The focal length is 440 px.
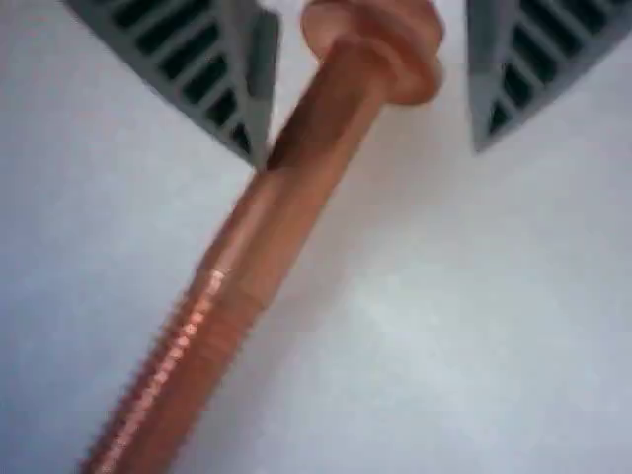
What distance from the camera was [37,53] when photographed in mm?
134

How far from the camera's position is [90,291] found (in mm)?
163

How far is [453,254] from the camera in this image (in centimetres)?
15.5

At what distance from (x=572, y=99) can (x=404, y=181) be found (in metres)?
0.055

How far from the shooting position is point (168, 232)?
154 millimetres

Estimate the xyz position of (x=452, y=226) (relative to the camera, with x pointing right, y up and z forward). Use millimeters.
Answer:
(46, 3, 151)

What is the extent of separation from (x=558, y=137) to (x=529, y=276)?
0.158ft

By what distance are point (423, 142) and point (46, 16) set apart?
118 mm

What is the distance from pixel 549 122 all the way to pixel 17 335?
0.202 metres

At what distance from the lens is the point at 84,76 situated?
136 millimetres

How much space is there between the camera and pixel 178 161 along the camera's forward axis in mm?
145

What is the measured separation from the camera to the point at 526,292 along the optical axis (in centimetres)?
15.9

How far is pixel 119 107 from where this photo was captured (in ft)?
0.458

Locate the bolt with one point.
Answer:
(286,207)

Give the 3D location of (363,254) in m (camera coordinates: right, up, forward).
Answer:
(0.017, -0.006, 0.156)
